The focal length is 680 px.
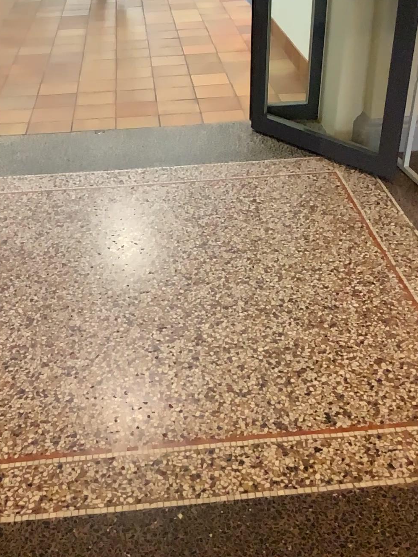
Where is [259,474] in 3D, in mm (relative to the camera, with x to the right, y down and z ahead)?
(129, 507, 1795)

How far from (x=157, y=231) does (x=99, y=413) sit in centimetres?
105

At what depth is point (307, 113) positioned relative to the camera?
3.66 metres

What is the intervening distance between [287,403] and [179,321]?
0.52m

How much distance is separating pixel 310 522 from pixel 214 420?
0.41 m

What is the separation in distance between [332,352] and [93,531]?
0.94m

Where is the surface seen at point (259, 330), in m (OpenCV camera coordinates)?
(0.17, 0.17, 2.29)

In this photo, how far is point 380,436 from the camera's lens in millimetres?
1898

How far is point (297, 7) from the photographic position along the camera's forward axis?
4.35m

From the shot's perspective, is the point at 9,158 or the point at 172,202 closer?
the point at 172,202

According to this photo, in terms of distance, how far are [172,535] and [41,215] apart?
1.74 m

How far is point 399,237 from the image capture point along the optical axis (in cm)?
278

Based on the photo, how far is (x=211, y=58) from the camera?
4.83m

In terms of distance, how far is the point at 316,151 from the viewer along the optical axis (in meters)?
3.45

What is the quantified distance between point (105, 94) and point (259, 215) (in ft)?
5.97

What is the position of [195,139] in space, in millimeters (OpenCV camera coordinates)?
(-75, -761, 3675)

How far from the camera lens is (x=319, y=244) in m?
2.75

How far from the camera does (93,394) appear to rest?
80.6 inches

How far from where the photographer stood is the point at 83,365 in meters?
2.15
